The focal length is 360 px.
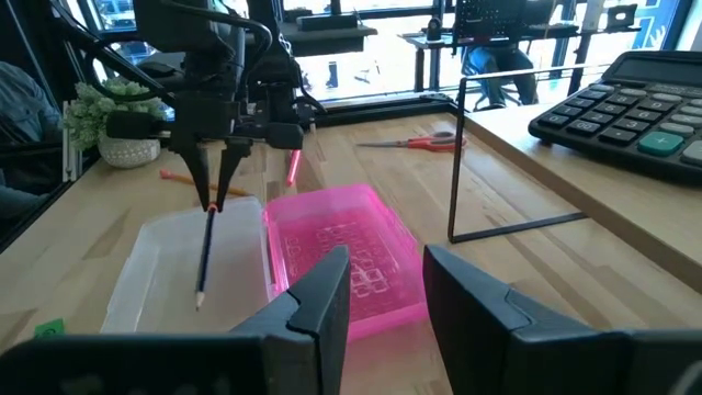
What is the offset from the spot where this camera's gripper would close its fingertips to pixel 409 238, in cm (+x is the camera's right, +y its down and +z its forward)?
(4.5, 2.2, 25.6)

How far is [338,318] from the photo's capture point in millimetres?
78

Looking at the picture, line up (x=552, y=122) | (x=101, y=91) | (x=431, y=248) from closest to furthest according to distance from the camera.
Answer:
(x=431, y=248)
(x=552, y=122)
(x=101, y=91)

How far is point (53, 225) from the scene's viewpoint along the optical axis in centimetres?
47.5

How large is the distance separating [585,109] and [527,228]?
186mm

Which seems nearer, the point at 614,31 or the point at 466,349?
the point at 466,349

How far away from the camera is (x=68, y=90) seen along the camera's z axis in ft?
1.990

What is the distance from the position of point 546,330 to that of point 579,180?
19.1cm

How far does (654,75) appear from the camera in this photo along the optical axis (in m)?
0.281

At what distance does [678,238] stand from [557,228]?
265 mm

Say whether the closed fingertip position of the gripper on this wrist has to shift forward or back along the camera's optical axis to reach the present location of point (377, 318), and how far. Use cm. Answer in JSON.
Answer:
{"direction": "forward", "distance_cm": 17.2}

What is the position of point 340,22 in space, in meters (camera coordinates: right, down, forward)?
(-0.049, -0.577, 1.148)

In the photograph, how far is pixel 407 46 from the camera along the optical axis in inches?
127.94

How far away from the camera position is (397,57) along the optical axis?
3.289 m

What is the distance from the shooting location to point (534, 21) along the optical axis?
2.684 m

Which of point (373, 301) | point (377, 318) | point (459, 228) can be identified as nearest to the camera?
point (377, 318)

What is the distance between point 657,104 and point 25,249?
2.154 ft

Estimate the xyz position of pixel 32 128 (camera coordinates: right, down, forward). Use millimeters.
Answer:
(-595, -130, 645)

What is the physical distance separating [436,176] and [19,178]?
2.452 feet

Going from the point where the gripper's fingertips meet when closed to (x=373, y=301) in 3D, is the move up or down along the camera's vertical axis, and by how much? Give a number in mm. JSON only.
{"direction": "down", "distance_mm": 75}

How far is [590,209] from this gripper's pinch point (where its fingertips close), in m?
0.153

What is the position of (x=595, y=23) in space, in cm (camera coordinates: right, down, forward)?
(194.7, -143.3, 284.9)

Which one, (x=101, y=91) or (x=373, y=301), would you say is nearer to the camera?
(x=373, y=301)

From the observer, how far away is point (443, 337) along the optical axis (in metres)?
0.086

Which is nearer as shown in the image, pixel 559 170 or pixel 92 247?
pixel 559 170

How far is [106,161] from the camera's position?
0.623 meters

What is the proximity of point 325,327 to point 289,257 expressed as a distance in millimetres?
335
